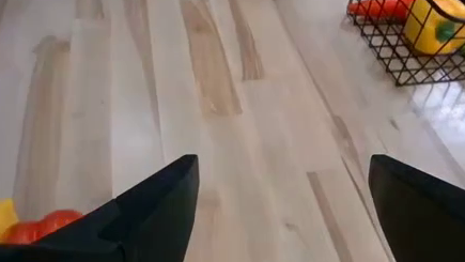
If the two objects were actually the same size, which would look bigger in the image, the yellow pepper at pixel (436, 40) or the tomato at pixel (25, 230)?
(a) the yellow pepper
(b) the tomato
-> b
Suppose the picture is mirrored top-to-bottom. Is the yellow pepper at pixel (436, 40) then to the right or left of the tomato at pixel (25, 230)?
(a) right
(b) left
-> a
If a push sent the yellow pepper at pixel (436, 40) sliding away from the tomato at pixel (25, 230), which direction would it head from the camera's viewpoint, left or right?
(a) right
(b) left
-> a
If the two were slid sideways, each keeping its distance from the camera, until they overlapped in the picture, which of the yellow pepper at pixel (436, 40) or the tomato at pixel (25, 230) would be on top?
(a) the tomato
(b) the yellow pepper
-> a
